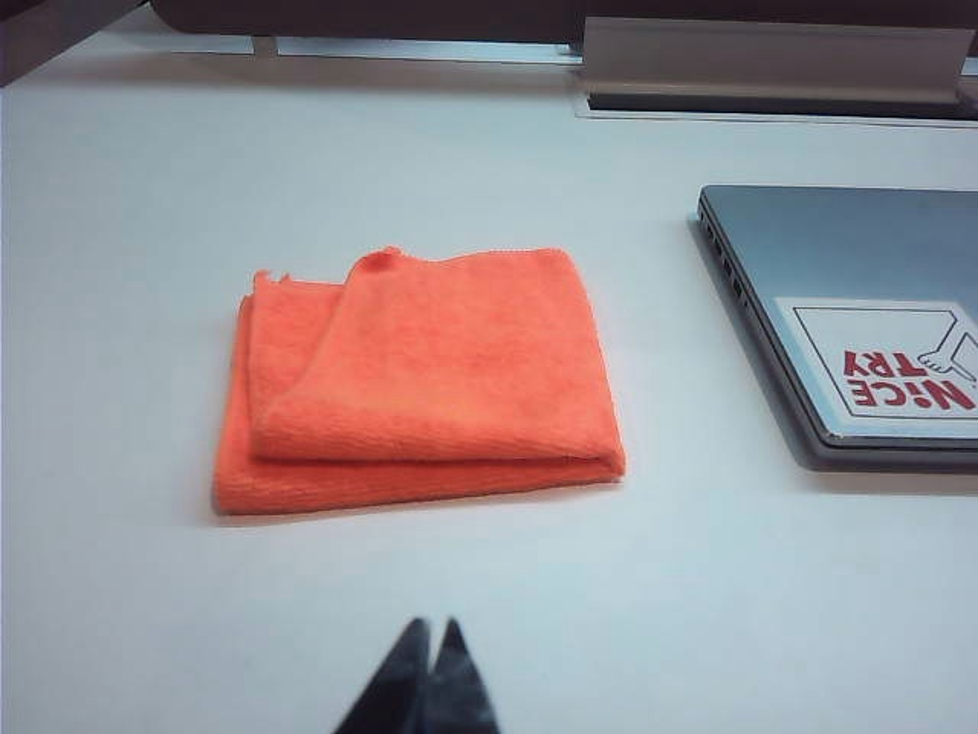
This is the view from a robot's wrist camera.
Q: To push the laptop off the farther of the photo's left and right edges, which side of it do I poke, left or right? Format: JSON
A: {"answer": "right"}
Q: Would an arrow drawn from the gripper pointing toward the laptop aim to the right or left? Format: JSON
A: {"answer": "right"}
